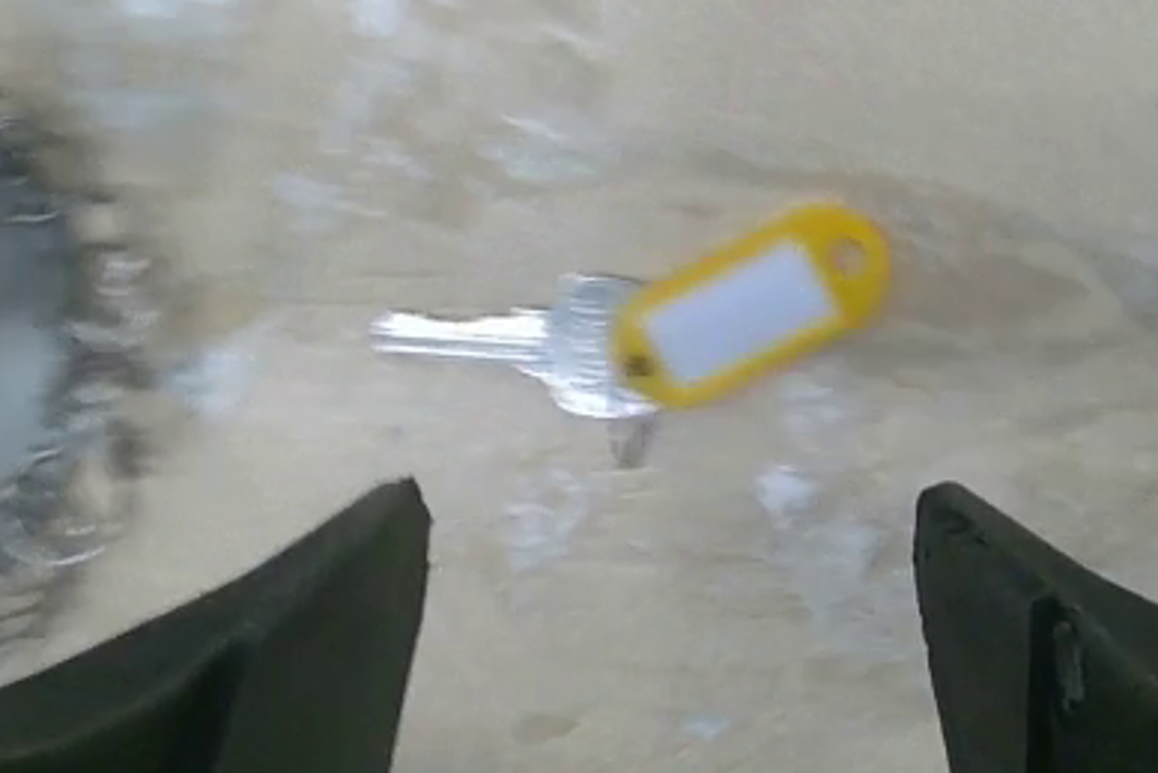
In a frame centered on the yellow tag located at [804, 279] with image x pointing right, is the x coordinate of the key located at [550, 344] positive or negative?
negative
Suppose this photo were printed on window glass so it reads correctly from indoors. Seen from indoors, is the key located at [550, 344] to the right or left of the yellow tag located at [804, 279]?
left
